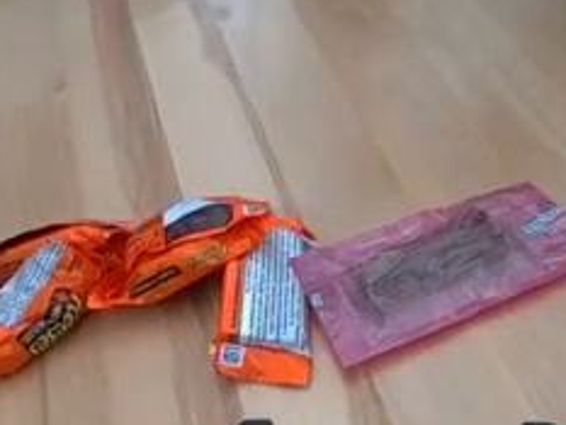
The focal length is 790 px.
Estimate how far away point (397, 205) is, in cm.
34.4
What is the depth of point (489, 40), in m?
0.414
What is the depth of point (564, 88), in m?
0.378
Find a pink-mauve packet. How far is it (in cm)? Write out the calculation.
Location: (397, 282)
Opposite edges: (319, 313), (563, 211)
Apparent size = √((563 − 319)² + (313 − 211)²) = 264 px
Actual size ≈ 10.9 cm
Distance = focal length × actual size / apparent size = 790 × 10.9 / 264 = 32.6 cm
